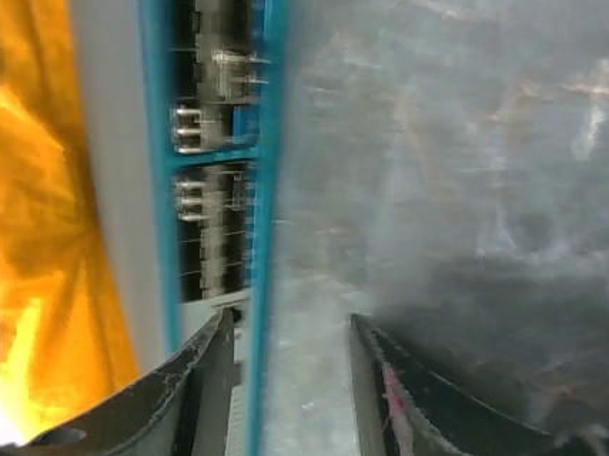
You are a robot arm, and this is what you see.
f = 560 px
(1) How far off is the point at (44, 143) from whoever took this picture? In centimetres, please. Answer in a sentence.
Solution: In camera coordinates, the point at (44, 143) has a depth of 43.5 centimetres.
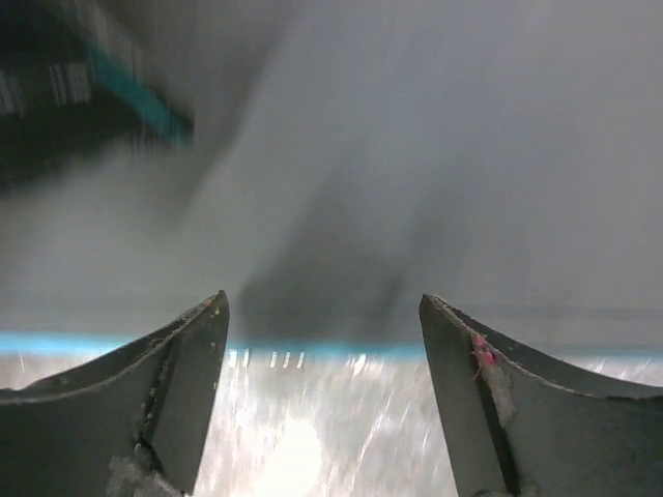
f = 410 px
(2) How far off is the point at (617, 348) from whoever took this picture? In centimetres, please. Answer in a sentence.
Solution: In camera coordinates, the point at (617, 348) has a depth of 17.5 centimetres.
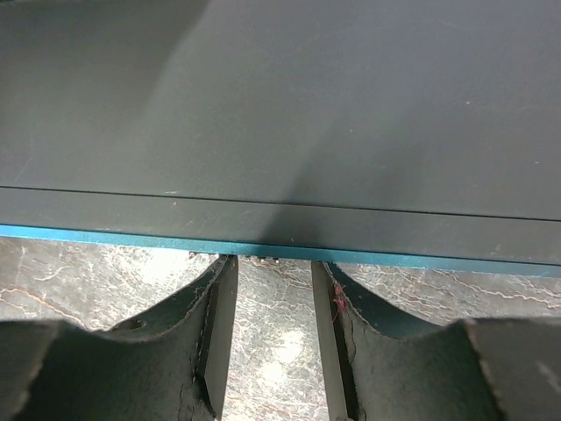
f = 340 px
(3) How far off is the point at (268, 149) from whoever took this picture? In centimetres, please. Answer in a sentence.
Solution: In camera coordinates, the point at (268, 149) has a depth of 12.5 centimetres.
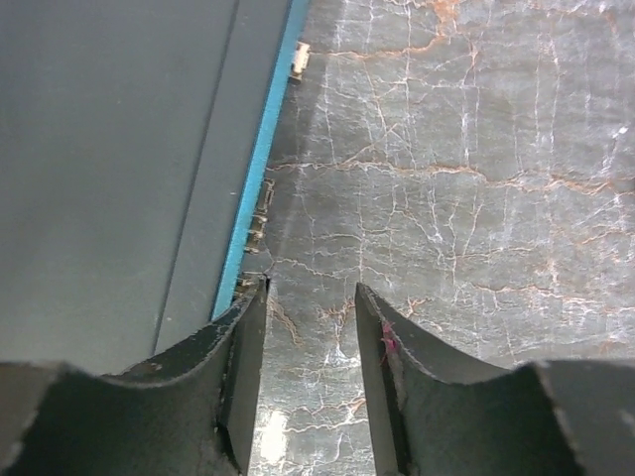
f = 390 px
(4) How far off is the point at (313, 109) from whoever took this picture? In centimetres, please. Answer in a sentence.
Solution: In camera coordinates, the point at (313, 109) has a depth of 16.9 centimetres.
